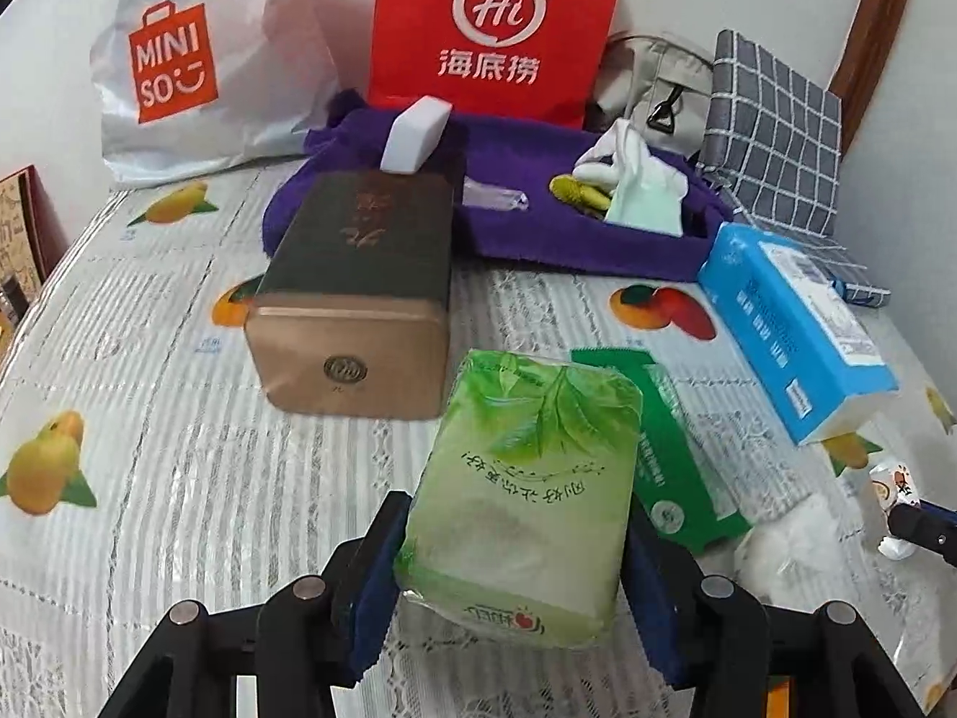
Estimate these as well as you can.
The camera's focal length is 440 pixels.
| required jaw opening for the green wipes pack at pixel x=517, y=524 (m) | 0.051 |
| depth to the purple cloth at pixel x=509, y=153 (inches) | 15.3 |
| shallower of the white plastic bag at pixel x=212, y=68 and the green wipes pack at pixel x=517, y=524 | green wipes pack |
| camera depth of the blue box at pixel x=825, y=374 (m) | 0.208 |
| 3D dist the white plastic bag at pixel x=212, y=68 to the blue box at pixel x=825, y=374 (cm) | 47.0 |
